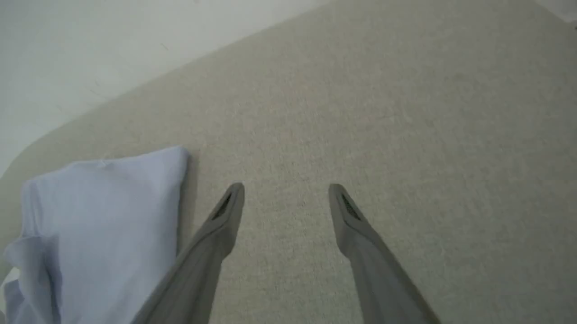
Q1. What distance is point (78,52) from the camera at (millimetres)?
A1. 511 millimetres from the camera.

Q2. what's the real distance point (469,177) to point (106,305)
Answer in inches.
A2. Around 12 inches.

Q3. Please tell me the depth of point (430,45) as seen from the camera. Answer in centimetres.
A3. 21 centimetres from the camera.

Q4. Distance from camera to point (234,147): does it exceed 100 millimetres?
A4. Yes

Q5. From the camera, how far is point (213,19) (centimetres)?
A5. Roughly 47 centimetres.

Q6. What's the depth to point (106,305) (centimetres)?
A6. Point (106,305) sits about 19 centimetres away.

